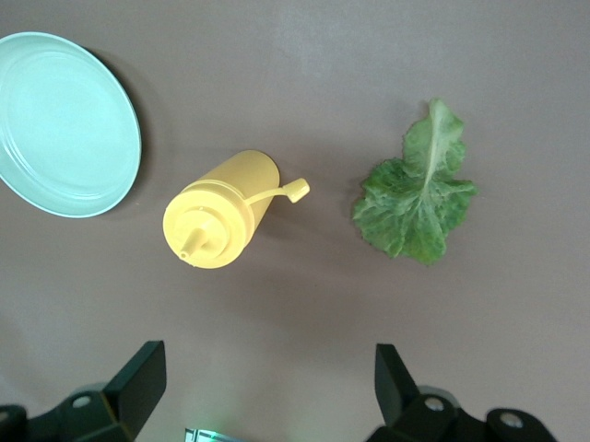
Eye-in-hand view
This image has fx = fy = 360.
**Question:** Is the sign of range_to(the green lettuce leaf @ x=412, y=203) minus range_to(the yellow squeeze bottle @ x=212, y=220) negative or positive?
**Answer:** Positive

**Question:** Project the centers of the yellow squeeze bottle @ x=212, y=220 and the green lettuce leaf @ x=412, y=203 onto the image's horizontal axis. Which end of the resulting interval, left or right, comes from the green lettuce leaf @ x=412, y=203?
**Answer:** Right

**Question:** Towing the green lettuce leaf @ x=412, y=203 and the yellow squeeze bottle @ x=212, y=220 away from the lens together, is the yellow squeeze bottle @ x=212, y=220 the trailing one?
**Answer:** Yes

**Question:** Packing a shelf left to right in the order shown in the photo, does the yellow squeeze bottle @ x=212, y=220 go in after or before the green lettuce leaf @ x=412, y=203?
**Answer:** Before

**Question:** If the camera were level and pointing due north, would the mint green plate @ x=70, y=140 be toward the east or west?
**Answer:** West

